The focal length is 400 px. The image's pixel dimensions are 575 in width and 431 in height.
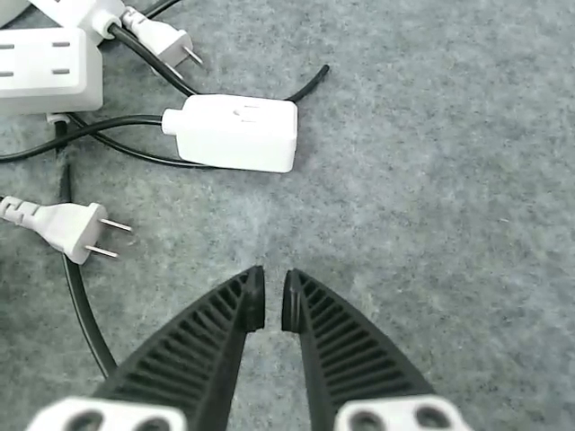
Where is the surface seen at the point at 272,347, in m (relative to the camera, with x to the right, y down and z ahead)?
(-0.009, 0.052, 0.161)

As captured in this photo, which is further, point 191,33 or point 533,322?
point 191,33

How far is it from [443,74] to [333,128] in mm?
67

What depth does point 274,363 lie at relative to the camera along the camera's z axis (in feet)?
0.523

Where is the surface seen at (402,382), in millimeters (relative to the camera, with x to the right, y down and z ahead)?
(22, 35, 84)

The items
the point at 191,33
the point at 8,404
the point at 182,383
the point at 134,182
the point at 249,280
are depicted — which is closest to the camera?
the point at 182,383

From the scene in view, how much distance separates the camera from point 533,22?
224 mm

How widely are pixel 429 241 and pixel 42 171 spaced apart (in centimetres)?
17.7

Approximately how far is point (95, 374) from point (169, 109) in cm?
11.1

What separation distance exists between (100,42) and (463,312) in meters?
0.213

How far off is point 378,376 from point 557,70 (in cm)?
20.7

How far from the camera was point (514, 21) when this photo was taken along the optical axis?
224mm

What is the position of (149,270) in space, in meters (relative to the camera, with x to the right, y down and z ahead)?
(-0.062, 0.023, 0.171)

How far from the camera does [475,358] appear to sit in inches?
6.37

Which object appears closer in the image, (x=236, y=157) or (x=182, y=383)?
(x=182, y=383)

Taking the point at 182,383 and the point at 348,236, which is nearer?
the point at 182,383

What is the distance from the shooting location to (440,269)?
0.572 ft

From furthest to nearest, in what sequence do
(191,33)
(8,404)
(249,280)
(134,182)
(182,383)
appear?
1. (191,33)
2. (134,182)
3. (8,404)
4. (249,280)
5. (182,383)

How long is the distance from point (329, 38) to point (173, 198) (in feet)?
0.392

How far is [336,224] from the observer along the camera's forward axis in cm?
18.0

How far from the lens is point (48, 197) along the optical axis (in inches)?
7.12

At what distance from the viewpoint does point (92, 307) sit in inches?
6.48

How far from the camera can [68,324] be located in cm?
16.2
